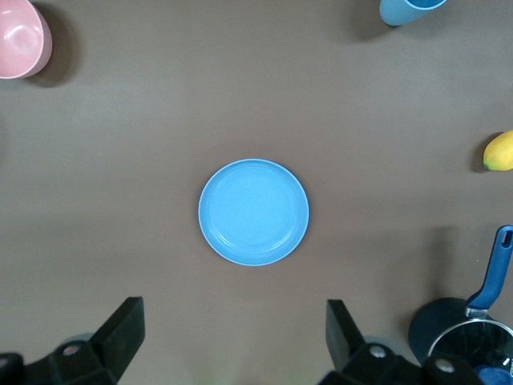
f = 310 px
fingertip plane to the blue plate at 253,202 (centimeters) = 41.2
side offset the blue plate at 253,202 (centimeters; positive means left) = -0.6
